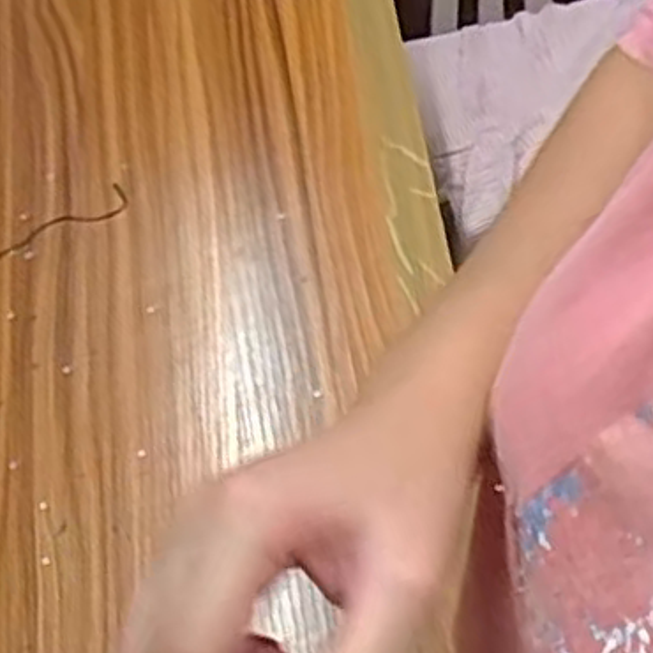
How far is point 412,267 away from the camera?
2.013ft

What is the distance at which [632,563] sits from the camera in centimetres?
24.2

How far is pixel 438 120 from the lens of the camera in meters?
0.992

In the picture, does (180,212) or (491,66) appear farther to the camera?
(491,66)

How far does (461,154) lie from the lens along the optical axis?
96.5 centimetres

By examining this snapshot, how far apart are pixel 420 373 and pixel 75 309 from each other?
0.352 meters

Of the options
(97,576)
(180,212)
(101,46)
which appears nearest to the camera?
(97,576)

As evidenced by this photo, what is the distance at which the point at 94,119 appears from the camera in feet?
2.281

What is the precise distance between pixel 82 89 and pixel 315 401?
28.9 centimetres

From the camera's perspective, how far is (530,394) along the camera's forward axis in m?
0.272

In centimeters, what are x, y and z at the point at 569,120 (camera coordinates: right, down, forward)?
(9.1, -7.7, 40.0)

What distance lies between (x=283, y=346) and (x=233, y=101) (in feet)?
0.644

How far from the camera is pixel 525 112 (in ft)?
3.251

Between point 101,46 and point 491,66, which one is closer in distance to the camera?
point 101,46

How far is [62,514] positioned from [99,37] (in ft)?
1.151

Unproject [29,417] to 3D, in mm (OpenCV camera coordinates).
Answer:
(-164, 50, 580)

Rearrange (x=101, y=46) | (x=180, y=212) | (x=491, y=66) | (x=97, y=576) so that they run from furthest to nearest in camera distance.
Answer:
(x=491, y=66)
(x=101, y=46)
(x=180, y=212)
(x=97, y=576)

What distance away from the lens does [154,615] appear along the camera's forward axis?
253 millimetres

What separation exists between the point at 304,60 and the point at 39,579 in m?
0.387

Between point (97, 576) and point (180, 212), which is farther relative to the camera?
point (180, 212)

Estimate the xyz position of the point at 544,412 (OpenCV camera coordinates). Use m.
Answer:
(0.054, 0.022, 0.264)

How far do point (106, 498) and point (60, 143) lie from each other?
25.3cm

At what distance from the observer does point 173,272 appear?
622mm
